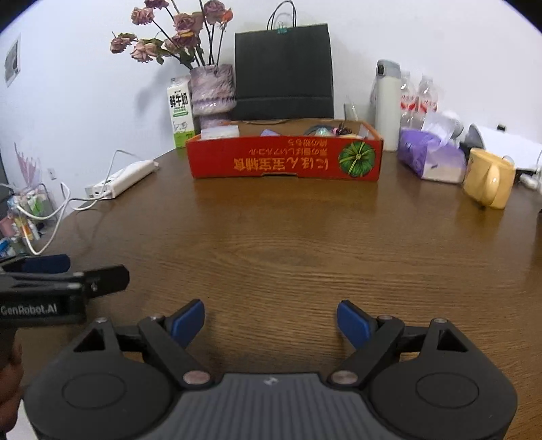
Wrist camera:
The white flask at pixel (388,105) is less than 40cm from camera, true? (Y/N)
Answer: N
What is the distance between the camera and the red cardboard box at pixel (285,159)? Use a full sentence.
Answer: The red cardboard box at pixel (285,159) is at a depth of 37.7cm.
Let me know the depth of the surface at (387,159). Use a full sentence.
Answer: The image puts the surface at (387,159) at a depth of 47.4cm.
